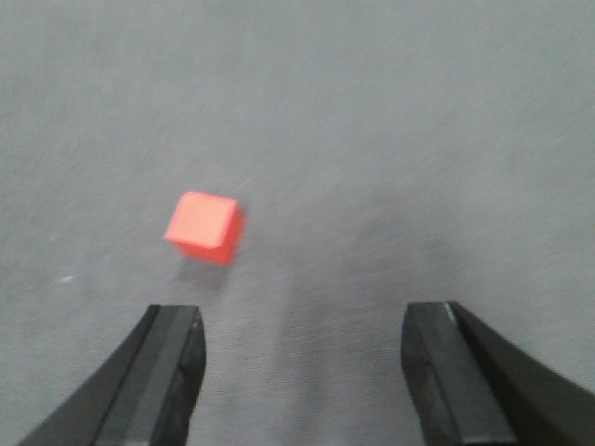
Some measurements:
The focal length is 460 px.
**Does the block measure wider than 3 inches across? True or false?**
False.

**How far does the block lie from the point of view of this shot in inches? A rough figure will do. Spell it out.**
Twelve inches.

